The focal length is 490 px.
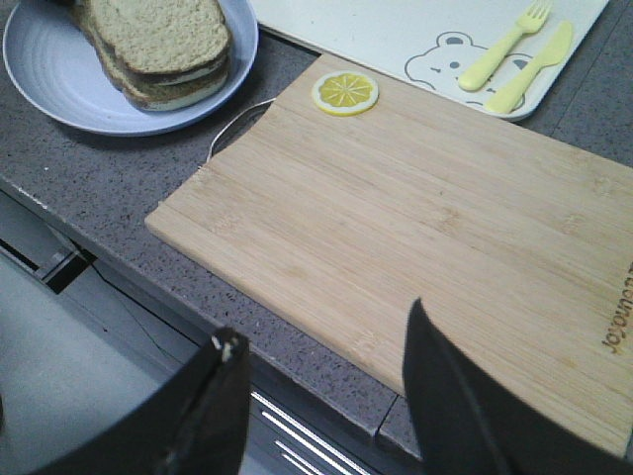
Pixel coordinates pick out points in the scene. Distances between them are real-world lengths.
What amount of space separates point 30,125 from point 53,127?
0.94 inches

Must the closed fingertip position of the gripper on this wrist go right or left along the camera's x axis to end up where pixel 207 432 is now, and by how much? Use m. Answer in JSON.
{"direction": "left", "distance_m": 0.019}

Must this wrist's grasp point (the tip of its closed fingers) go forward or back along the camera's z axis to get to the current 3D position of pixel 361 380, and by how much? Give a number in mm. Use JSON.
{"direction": "forward", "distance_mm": 184}

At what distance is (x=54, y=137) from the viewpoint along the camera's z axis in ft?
1.44

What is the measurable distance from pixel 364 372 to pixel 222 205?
6.20 inches

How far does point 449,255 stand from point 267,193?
0.14 meters

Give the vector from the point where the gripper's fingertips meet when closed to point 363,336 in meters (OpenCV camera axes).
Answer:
(0.028, 0.036, 0.184)

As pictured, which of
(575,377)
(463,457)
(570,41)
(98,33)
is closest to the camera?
(463,457)

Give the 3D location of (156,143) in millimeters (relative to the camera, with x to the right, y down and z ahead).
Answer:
(-137, -72, 427)

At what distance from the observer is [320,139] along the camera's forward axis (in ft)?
1.32

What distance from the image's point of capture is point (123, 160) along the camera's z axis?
0.42 metres

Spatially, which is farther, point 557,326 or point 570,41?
point 570,41

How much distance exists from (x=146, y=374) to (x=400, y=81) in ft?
3.26

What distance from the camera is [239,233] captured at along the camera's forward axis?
1.142 ft

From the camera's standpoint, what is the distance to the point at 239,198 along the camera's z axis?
366 mm

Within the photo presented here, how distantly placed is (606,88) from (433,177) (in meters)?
0.21

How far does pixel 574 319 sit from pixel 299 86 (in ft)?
0.94

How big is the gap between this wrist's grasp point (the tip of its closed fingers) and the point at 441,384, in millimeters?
36

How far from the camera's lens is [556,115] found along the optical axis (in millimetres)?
428

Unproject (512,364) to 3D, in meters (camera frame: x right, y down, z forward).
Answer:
(0.116, 0.081, 0.285)

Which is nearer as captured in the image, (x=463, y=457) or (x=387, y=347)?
(x=463, y=457)

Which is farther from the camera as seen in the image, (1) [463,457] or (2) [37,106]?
(2) [37,106]

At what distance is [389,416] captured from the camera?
0.29m

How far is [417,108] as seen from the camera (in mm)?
417

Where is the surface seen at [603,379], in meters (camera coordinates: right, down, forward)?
(0.164, 0.087, 0.278)

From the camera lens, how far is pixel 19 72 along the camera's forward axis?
1.484 ft

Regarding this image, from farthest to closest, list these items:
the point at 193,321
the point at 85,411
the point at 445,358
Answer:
the point at 85,411 > the point at 193,321 > the point at 445,358
